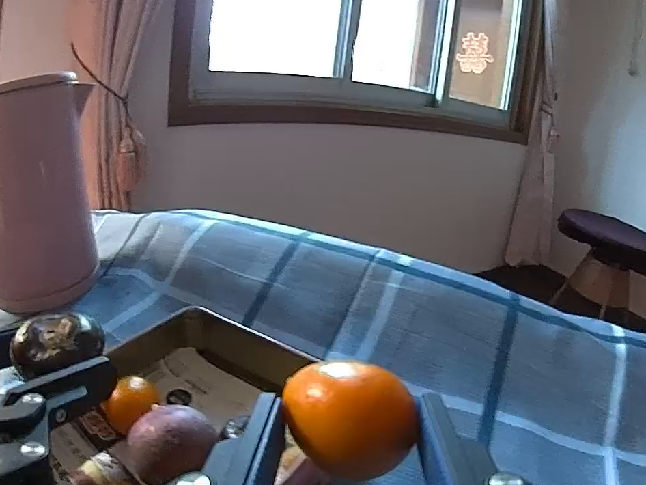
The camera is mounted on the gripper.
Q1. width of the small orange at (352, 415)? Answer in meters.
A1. 0.035 m wide.

